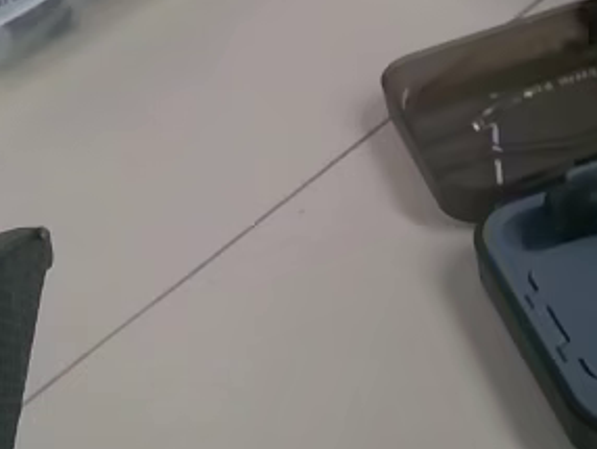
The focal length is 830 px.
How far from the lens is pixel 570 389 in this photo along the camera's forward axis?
7.75 inches

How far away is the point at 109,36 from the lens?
432mm

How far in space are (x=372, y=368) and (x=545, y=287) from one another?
0.052 meters

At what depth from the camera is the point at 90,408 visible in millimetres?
247

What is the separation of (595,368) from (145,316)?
14.0cm

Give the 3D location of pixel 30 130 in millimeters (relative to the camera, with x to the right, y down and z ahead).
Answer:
(-127, -45, 384)

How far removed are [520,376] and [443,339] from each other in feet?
0.080

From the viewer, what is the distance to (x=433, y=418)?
0.216 metres

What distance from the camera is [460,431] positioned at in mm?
211

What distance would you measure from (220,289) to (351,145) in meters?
0.078

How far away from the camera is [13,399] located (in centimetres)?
8.9

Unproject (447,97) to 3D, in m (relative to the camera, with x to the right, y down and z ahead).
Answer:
(0.054, -0.046, 0.298)

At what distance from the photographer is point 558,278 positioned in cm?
21.9

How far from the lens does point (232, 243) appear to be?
0.938ft

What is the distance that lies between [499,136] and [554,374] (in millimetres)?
100

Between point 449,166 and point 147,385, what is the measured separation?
11.9 cm

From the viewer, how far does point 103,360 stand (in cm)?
26.0

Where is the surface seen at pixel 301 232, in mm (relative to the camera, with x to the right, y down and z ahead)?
(1, 3, 281)
